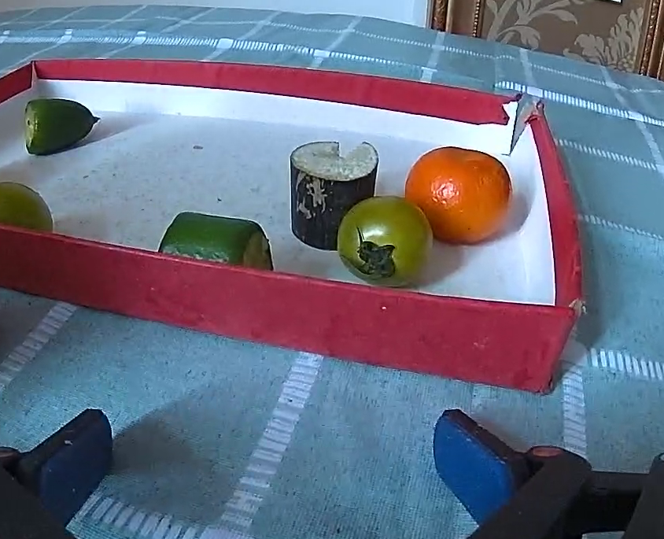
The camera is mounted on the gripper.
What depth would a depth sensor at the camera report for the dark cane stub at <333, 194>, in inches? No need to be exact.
9 inches
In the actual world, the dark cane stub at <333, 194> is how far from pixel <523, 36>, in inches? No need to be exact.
28 inches
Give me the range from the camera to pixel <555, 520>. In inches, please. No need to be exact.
3 inches
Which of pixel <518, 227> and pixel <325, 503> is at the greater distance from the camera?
pixel <518, 227>
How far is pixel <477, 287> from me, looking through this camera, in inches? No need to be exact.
9 inches
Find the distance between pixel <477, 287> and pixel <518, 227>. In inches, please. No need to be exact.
2 inches
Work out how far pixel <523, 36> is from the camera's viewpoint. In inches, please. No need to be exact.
32 inches
